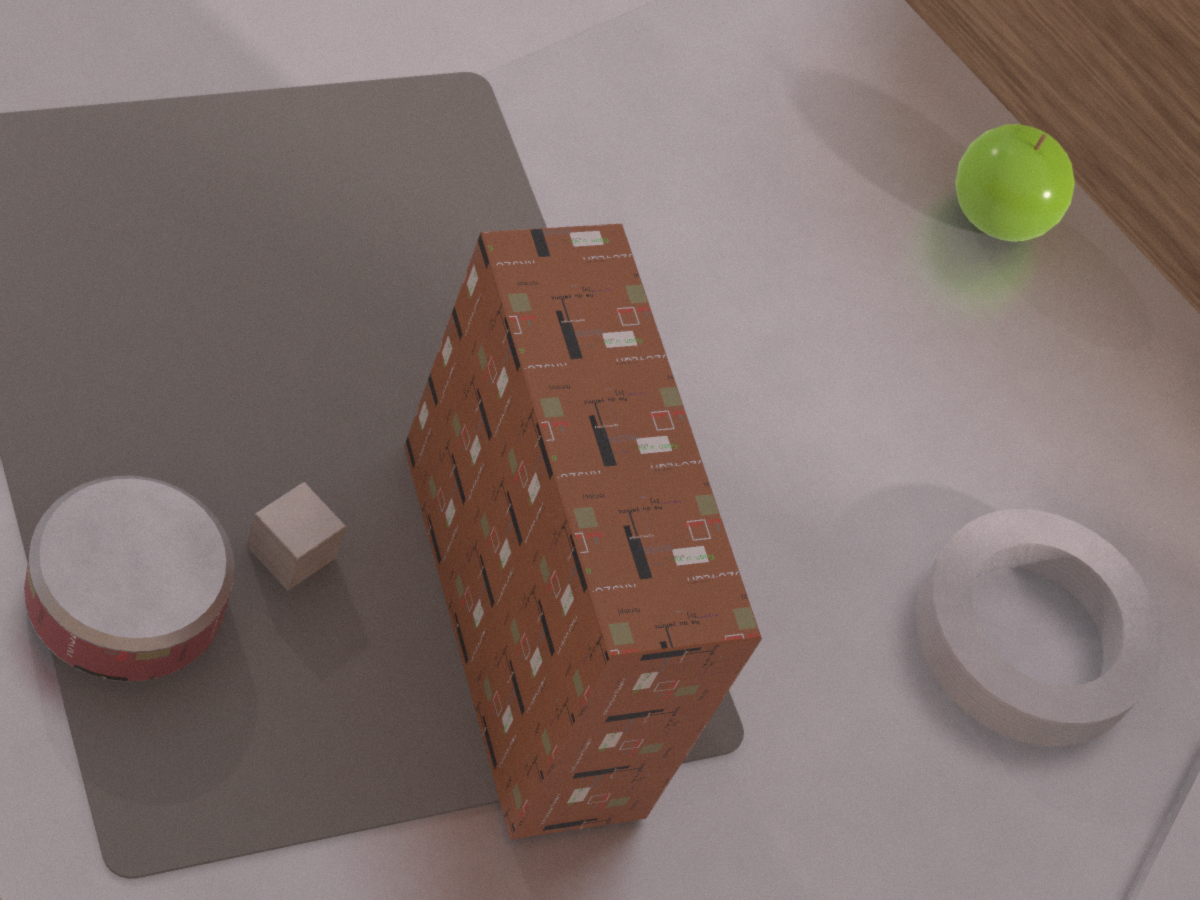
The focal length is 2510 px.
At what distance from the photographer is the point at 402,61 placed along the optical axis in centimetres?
213.7

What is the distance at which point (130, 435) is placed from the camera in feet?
3.67

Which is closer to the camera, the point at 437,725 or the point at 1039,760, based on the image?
the point at 437,725

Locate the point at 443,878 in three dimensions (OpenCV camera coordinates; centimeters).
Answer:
(-6.5, 17.8, 104.2)

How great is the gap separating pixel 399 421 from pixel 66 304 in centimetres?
16.1

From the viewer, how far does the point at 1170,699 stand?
118.9 cm

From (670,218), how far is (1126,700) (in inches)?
13.13

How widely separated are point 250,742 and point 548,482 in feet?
0.61

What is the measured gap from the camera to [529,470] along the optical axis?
0.99 metres

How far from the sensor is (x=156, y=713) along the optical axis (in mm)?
1047

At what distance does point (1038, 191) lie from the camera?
128.2cm

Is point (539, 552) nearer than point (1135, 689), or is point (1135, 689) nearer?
point (539, 552)

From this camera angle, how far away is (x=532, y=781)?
3.353ft

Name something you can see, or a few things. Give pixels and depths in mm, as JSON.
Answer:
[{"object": "can", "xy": [128, 578], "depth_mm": 1038}]

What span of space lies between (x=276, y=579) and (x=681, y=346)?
0.25 meters

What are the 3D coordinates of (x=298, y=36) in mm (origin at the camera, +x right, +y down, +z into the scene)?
(-255, -350, 2122)

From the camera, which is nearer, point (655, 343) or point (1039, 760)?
point (655, 343)

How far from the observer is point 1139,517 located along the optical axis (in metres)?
1.25
